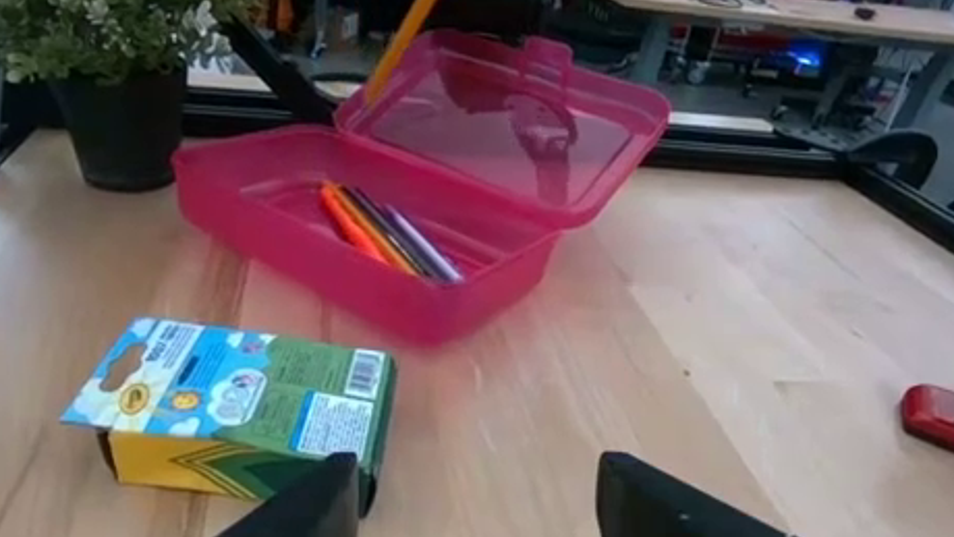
<question>To drag the crayon box at (x=216, y=407) toward the centre of the photo, which way should it be pulled, left or right?</question>
<answer>right</answer>
<question>If the goal is to get the crayon box at (x=216, y=407) nearer the photo's vertical midline, should I tap its right or left side?</question>
<answer>left</answer>
